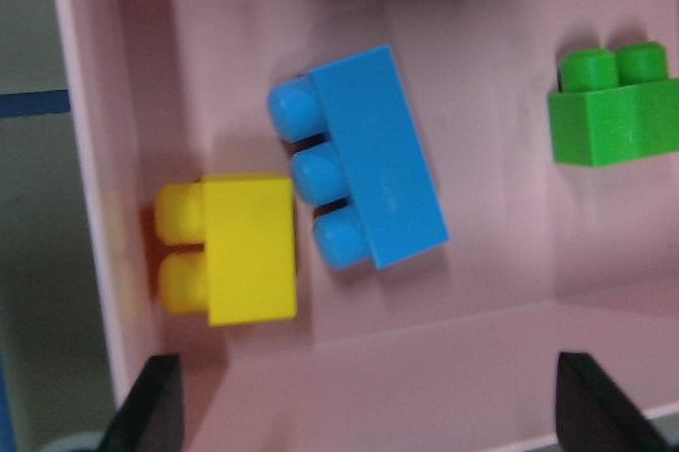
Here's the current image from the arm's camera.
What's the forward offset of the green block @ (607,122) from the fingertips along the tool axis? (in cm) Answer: 14.5
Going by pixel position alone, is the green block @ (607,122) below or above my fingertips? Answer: Above.
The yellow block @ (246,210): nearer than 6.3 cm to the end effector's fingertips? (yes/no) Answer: No.
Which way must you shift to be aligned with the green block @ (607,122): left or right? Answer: right
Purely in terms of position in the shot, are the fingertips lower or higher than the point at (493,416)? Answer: Higher.
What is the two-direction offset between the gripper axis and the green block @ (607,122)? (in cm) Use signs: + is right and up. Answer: (12.6, 5.2)
